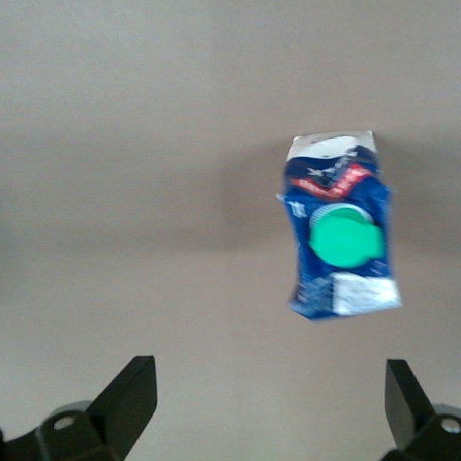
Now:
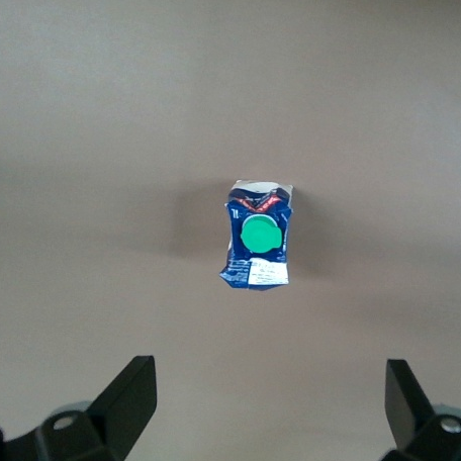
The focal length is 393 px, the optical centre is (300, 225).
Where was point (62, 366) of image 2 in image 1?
hidden
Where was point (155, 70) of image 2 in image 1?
[154, 3]
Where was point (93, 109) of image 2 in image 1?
[92, 79]
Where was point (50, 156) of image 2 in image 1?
[60, 150]
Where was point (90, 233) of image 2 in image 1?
[130, 234]
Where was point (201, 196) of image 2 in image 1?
[251, 167]
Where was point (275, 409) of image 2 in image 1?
[385, 406]
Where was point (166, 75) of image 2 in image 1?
[170, 7]
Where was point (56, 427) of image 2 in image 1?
on the gripper
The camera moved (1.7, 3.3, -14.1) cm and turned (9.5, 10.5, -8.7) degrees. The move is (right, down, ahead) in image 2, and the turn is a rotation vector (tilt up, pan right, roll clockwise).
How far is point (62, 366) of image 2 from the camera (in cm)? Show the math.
In image 1: hidden, so can't triangulate
Depth by eye ≈ 56.7 cm
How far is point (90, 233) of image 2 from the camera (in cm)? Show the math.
In image 1: (130, 234)
Lens distortion: small
Without the rotation = (130, 234) rotated by (-9.5, -10.5, 8.7) degrees = (29, 269)
Disparity in x = 29 - 90 = -61 px
Pixels from centre = 29 - 300 = -271 px
Depth = (focal length · move right - pixels from centre · move ahead) / disparity = (393 · 1.7 - (-271) · (-14.1)) / (-61) = (668.1 - 3821.1) / (-61) = -3153 / (-61) = 51.7 cm
